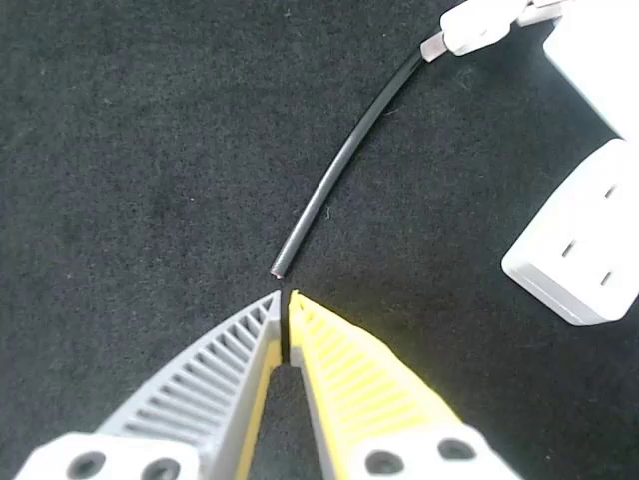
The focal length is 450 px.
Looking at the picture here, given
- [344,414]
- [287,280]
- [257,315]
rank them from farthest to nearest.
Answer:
1. [287,280]
2. [257,315]
3. [344,414]

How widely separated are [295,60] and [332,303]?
8.4cm

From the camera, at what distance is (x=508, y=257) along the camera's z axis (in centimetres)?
13.7

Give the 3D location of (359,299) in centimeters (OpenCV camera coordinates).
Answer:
(1.6, 2.0, 14.2)

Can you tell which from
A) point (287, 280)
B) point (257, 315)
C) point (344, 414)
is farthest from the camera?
point (287, 280)

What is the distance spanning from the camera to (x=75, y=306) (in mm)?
147

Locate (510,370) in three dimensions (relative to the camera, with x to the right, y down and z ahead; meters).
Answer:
(0.060, 0.040, 0.135)

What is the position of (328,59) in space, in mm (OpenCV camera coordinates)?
(7, -60, 157)

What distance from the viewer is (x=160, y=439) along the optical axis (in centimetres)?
7.8

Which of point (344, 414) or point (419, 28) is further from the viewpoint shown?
point (419, 28)

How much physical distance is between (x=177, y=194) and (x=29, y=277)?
0.181 feet

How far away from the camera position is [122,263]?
149mm

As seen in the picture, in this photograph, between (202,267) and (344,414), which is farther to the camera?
(202,267)

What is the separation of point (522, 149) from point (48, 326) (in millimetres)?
163

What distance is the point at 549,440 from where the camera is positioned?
0.131 m

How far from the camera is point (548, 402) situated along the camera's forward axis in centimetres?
13.3

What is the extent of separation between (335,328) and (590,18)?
11.4 centimetres

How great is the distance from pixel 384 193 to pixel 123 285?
0.090 meters

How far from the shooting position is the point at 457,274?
0.141m

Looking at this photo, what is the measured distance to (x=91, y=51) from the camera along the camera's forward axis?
164 millimetres

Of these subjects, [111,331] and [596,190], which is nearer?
[596,190]

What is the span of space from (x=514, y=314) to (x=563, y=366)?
0.78 inches

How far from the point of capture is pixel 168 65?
161mm
